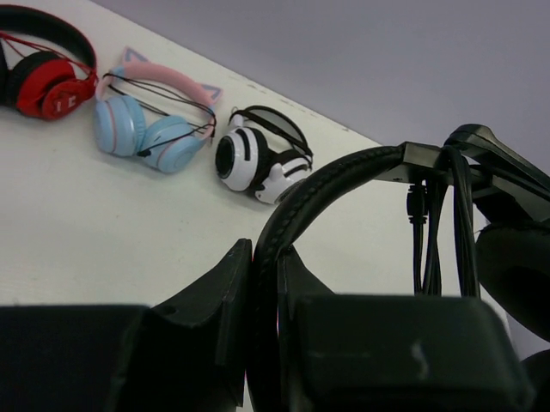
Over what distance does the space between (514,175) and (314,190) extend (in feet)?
0.328

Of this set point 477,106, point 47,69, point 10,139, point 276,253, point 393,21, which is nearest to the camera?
point 276,253

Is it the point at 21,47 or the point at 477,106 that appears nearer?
the point at 21,47

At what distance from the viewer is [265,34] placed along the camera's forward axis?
59.9 centimetres

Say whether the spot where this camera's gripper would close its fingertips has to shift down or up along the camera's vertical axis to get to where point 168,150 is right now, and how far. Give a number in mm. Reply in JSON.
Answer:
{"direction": "up", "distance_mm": 97}

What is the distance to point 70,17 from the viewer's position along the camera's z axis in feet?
1.786

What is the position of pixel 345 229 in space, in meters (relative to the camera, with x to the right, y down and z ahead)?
(0.126, 0.036, 0.626)

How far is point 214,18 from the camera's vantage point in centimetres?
58.4

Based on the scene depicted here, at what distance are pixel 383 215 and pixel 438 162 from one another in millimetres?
568

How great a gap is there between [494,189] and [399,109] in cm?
59.7

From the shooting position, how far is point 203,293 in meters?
0.087

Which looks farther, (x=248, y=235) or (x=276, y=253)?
(x=248, y=235)

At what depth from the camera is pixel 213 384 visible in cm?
6.7

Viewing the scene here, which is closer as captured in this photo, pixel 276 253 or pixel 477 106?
pixel 276 253

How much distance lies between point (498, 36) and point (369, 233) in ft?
1.306

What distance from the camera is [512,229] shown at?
0.537ft

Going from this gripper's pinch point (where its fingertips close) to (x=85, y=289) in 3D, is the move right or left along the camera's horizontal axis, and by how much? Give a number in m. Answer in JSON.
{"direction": "left", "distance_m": 0.222}

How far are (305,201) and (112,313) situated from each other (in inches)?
3.65

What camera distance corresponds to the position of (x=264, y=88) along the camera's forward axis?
2.254ft

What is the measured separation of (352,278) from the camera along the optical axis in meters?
0.586

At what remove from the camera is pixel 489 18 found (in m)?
0.531

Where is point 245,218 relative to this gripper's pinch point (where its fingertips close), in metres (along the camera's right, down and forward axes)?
(-0.045, -0.003, 0.388)

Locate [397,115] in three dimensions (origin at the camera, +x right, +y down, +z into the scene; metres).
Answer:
(0.257, -0.203, 0.716)

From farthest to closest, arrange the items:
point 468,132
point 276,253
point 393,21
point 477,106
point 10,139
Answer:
point 477,106 → point 393,21 → point 10,139 → point 468,132 → point 276,253

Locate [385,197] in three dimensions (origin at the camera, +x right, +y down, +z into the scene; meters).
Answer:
(0.231, -0.027, 0.718)

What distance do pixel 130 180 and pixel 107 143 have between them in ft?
0.199

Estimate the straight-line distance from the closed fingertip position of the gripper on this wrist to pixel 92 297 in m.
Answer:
0.337
